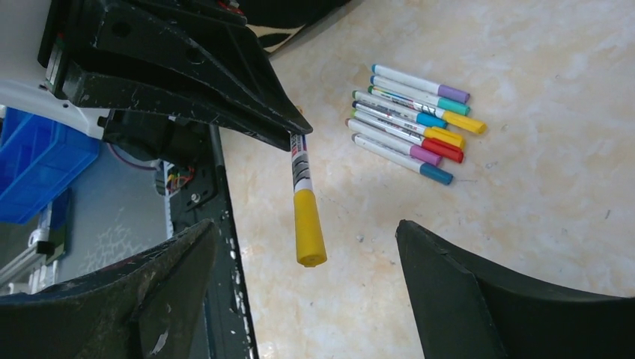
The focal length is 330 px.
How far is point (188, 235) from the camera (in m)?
0.118
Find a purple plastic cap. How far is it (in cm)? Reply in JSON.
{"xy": [448, 93], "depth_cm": 33.1}
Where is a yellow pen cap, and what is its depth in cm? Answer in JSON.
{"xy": [433, 132], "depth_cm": 32.6}
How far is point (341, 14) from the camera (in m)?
0.459
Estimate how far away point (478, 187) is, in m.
0.299
